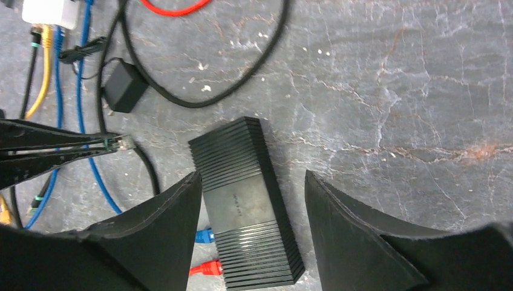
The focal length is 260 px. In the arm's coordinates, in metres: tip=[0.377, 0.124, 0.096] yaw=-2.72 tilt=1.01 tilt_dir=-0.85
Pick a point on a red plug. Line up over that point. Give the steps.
Red plug: at (210, 269)
Spot straight below the gripper: (297, 171)
Gap right in the image ~ -0.082 m
Gap up in the image ~ -0.094 m
Image right, in the arm's axes = (cos(yaw), sin(yaw)) = (cos(-2.72), sin(-2.72)) = (-0.912, -0.409)
Image up, in the arm's axes = (-sin(yaw), cos(yaw)) = (0.409, -0.912)
Move = gap right * image right + gap up * image up = -0.082 * (-0.912, -0.409) + (-0.094) * (0.409, -0.912) = (0.036, 0.119) m
Target = tip + move = (0.377, 0.124) + (0.036, 0.119) = (0.413, 0.243) m
Length of the move = sqrt(0.036**2 + 0.119**2) = 0.124 m
Lined up before moving (within 0.02 m)? 0.124 >= 0.02, so no
